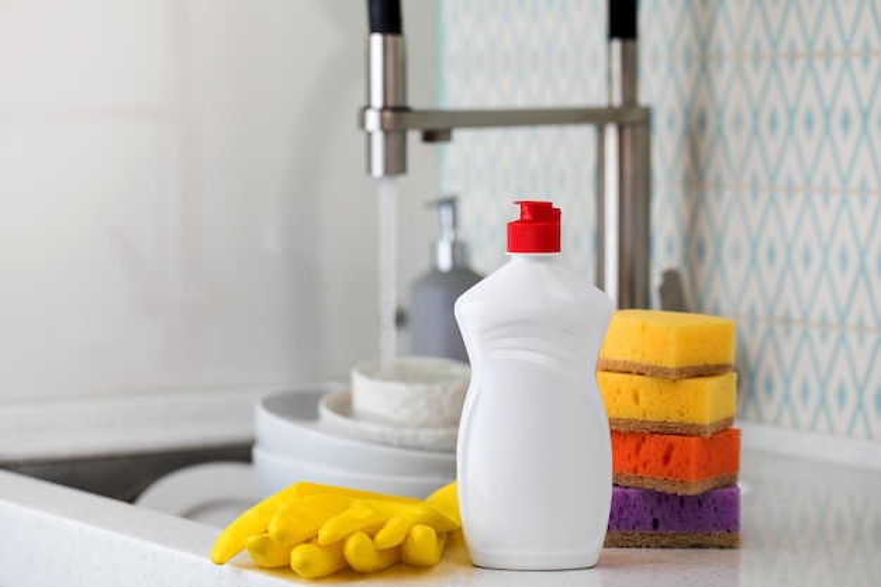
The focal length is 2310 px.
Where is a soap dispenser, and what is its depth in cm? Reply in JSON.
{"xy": [441, 290], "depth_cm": 194.5}
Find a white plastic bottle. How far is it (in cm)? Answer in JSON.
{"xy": [535, 407], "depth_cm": 141.4}
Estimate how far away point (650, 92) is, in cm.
196.6
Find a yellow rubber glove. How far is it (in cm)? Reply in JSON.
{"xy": [341, 531], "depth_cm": 141.4}
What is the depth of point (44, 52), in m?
1.94
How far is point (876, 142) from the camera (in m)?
1.78
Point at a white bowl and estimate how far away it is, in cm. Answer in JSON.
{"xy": [339, 477], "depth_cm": 167.2}
